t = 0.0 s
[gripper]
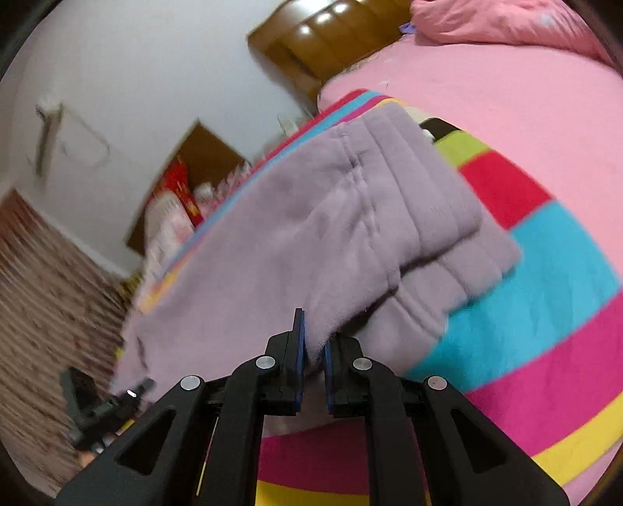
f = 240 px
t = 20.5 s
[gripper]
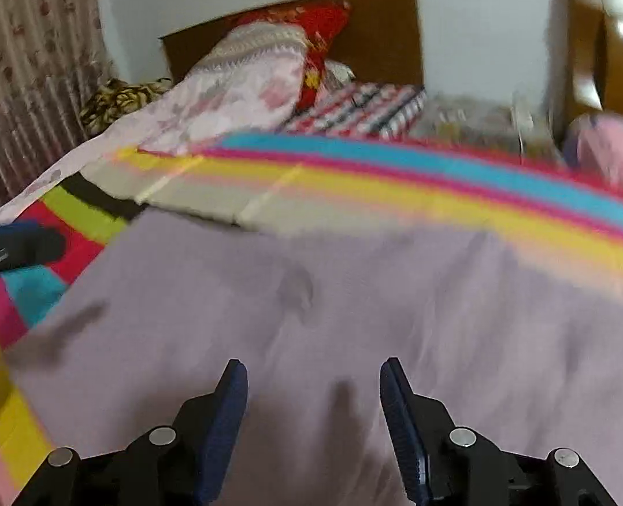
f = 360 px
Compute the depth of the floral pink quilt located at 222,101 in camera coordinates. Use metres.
around 1.159 metres

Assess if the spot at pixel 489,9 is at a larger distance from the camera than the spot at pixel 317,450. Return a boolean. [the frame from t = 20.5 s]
true

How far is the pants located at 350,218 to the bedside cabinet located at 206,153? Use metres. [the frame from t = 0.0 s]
around 1.670 metres

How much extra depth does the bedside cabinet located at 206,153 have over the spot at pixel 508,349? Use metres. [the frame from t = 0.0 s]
around 1.377 metres

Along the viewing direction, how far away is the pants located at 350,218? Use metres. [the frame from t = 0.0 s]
around 0.143 metres

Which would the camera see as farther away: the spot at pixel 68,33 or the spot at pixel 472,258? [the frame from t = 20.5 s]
the spot at pixel 68,33

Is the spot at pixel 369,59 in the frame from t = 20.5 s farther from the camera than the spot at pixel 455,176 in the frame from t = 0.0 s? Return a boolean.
true

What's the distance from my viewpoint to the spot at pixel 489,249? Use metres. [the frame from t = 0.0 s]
around 0.091 metres

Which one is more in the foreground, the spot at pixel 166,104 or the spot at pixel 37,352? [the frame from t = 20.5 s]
the spot at pixel 37,352

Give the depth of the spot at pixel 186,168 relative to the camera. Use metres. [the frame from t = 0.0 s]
around 1.457 metres

